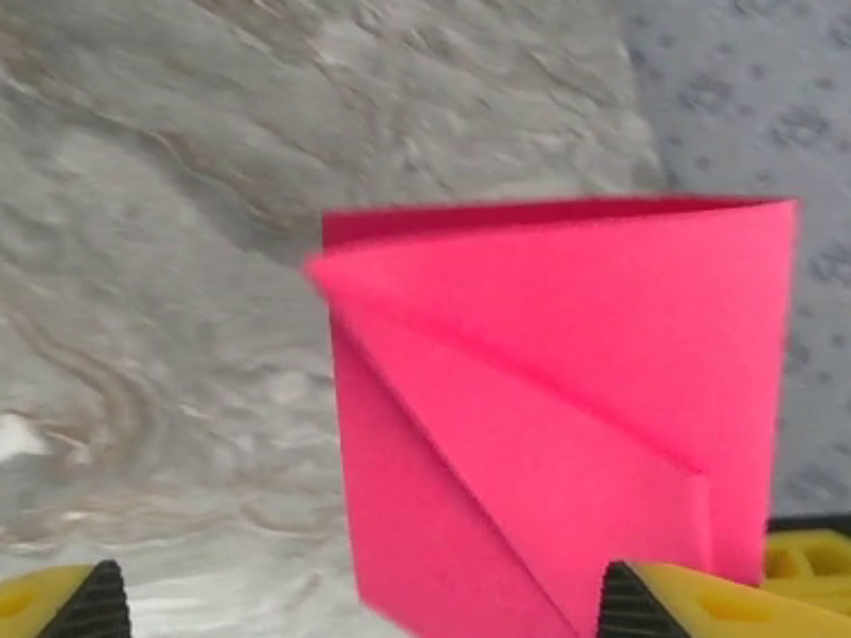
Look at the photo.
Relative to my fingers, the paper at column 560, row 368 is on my right.
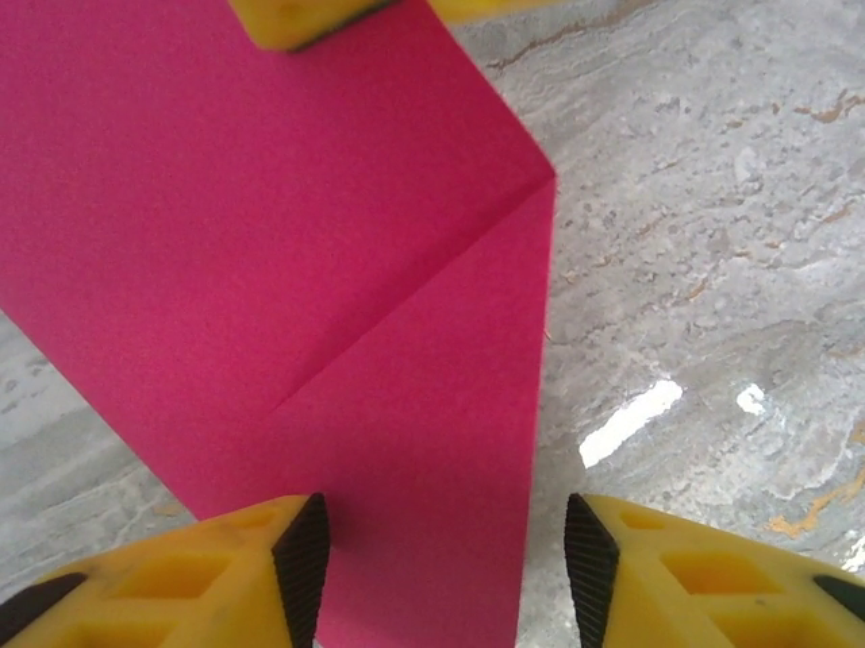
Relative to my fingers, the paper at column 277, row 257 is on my left.
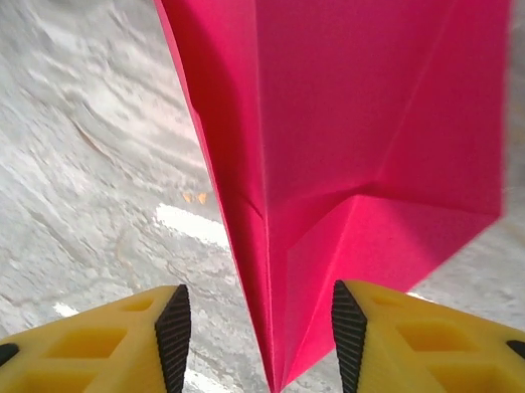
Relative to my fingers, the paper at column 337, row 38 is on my right.
